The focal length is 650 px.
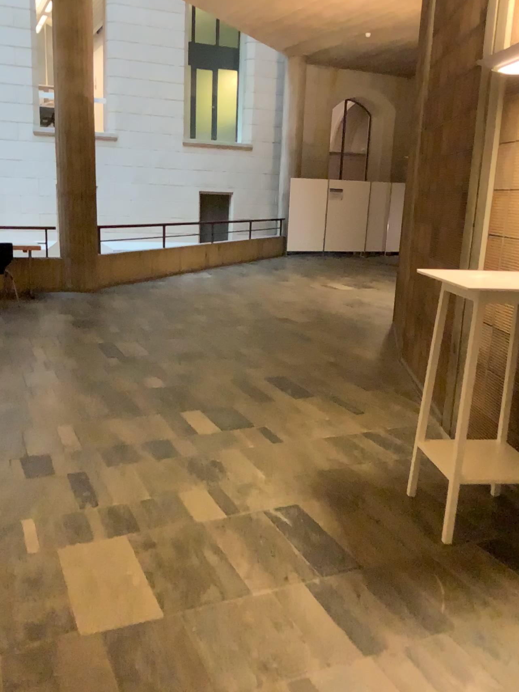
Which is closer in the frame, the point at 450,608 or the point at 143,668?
the point at 143,668

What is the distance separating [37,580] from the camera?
250 centimetres

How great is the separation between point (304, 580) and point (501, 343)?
69.3 inches

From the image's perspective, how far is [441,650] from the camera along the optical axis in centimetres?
222

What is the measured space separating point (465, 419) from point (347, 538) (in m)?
0.75

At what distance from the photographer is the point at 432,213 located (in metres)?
4.73

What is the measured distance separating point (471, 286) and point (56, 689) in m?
2.17

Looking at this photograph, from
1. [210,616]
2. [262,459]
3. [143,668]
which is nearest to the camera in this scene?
[143,668]

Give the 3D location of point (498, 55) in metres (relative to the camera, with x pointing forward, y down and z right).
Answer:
(3.54, -1.59, 1.31)

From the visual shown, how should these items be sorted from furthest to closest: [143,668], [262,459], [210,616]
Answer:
[262,459]
[210,616]
[143,668]

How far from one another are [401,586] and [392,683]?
1.77ft

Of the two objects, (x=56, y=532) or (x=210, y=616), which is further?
(x=56, y=532)

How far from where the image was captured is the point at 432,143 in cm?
469

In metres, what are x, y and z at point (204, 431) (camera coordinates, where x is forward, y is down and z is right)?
(4.17, 0.56, -0.36)

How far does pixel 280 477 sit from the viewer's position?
11.6ft

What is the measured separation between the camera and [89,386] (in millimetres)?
4935

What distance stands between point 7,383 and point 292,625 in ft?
11.1

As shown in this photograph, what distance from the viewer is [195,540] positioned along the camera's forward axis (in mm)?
2840

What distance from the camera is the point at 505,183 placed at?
11.7ft

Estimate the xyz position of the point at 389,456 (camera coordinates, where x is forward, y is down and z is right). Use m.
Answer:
(3.89, 0.66, 0.78)

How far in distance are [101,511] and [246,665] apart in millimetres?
1214

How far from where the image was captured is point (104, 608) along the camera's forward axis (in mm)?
2359

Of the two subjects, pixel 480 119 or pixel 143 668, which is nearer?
pixel 143 668
